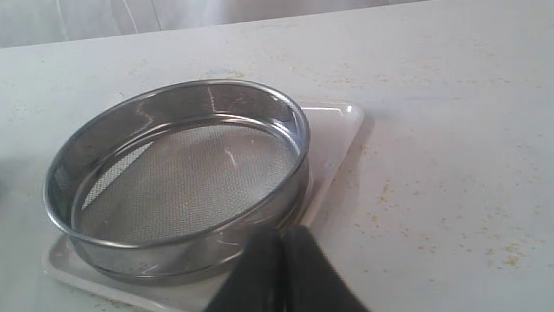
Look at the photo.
> Is the pointing axis of your fingers within 0.046 meters of the white tray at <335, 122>?
no
> Determine whether the sieve is within 0.2 meters of the end-effector fingertips.
no
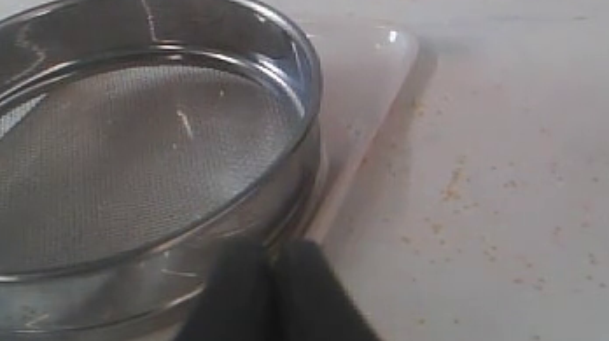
> Is the pointing axis of your fingers within 0.05 meters of the white tray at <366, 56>?
no
> Determine whether the sieve at <58, 179> is within 0.7 meters of the end-effector fingertips.
yes
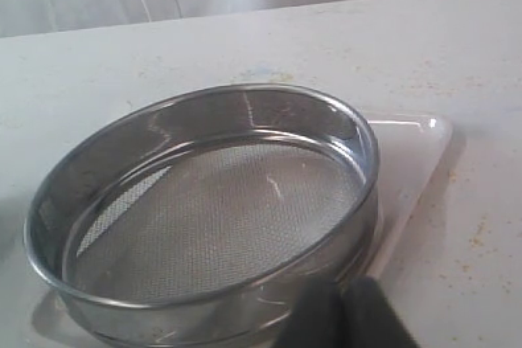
> Determine whether the white tray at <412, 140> is within 0.2 meters of the end-effector fingertips.
no
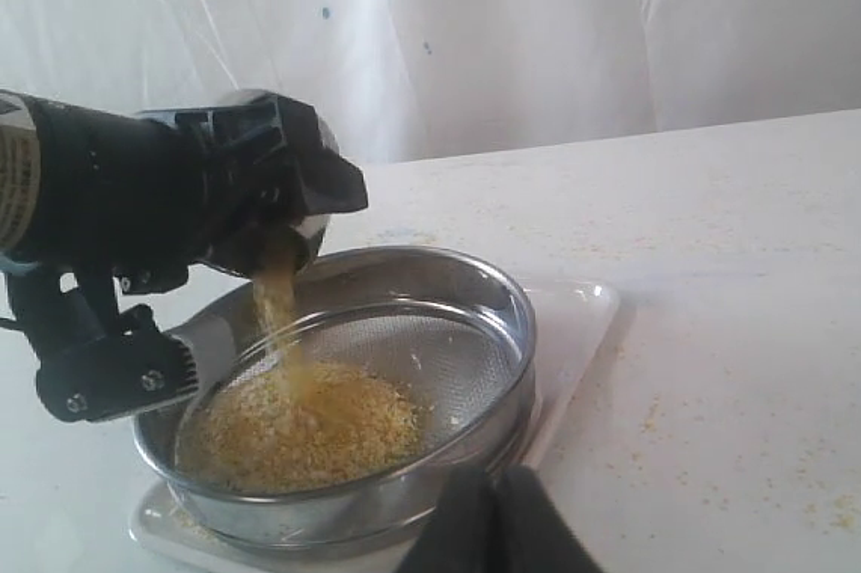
> Determine whether the white tray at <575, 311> is within 0.7 meters of the end-effector fingertips.
yes
